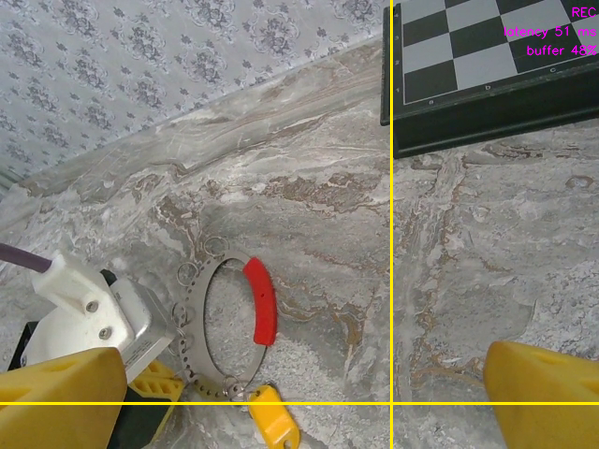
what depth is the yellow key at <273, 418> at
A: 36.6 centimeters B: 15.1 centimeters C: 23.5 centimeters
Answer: C
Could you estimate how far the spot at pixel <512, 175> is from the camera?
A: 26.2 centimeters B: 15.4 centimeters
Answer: A
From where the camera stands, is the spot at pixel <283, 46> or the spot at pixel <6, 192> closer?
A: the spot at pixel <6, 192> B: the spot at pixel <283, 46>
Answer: B
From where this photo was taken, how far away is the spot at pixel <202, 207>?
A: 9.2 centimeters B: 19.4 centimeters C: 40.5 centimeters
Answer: C
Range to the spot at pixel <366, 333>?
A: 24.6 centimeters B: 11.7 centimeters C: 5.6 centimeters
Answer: A
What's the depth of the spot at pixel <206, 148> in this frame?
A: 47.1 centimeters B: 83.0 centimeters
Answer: A
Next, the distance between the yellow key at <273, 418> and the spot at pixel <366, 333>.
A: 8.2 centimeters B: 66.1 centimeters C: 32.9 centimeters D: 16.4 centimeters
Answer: A
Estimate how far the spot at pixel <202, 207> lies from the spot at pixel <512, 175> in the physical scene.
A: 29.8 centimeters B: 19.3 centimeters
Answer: A
